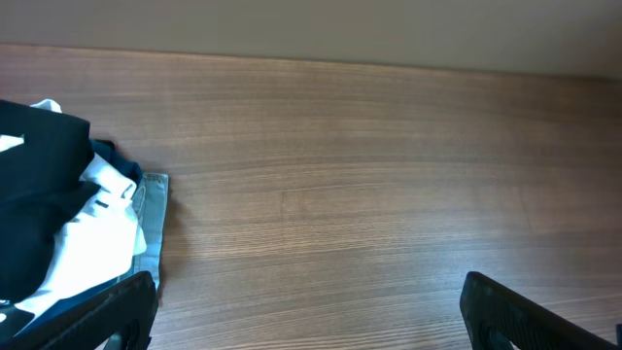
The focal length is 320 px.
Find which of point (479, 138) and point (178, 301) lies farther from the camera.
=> point (479, 138)
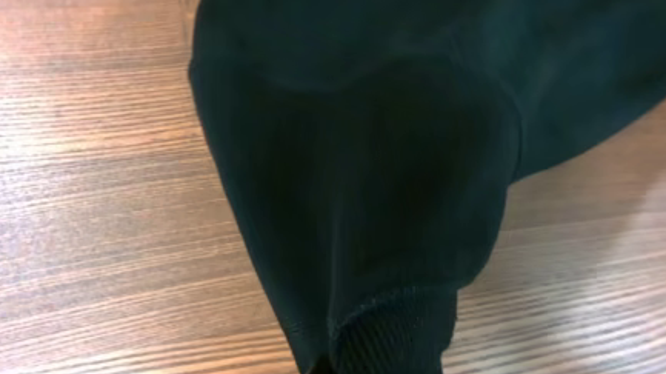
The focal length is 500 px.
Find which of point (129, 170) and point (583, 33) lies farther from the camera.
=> point (583, 33)
